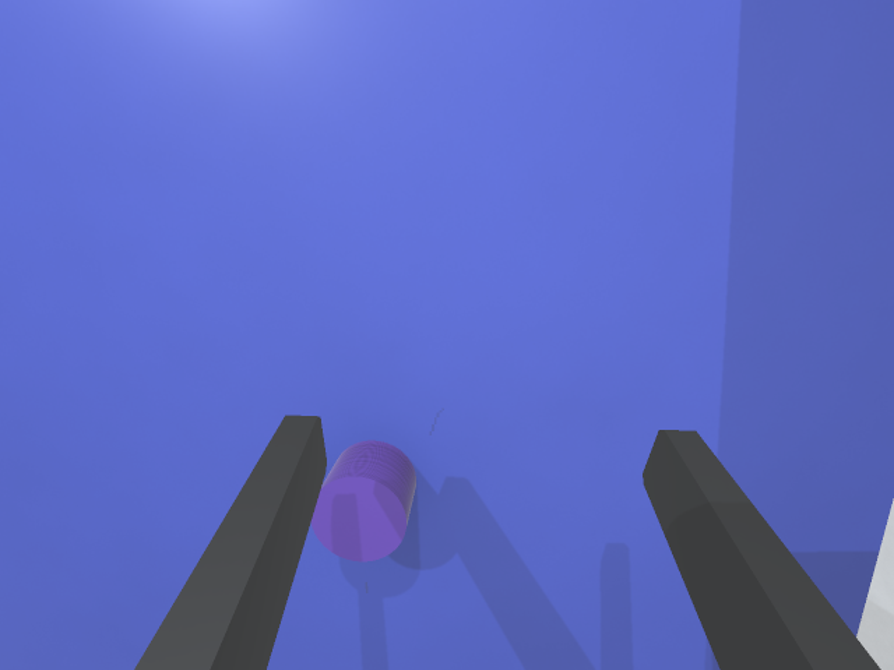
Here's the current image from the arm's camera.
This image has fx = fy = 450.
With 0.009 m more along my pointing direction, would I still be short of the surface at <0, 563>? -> yes
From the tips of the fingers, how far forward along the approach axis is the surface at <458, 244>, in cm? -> About 4.9 cm, forward only.
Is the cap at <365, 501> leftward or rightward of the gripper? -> Left.
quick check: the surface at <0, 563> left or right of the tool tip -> Easy: left.
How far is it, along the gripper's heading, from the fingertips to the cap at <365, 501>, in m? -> About 0.010 m.
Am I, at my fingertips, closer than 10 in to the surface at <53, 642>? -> yes
